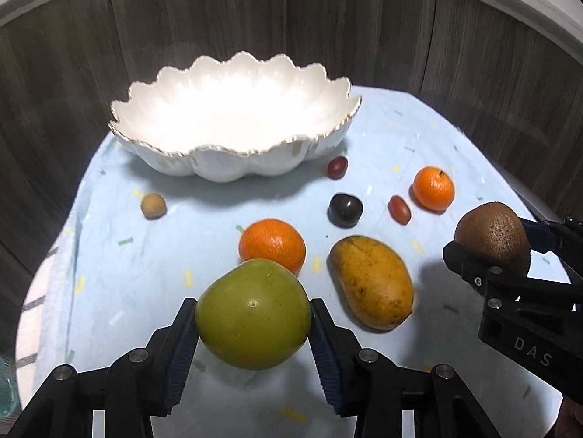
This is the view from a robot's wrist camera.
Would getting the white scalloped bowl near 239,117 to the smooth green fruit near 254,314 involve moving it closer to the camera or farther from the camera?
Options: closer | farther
closer
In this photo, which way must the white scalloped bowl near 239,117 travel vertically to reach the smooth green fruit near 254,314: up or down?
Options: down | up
down
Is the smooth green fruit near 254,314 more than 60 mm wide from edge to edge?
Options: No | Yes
No
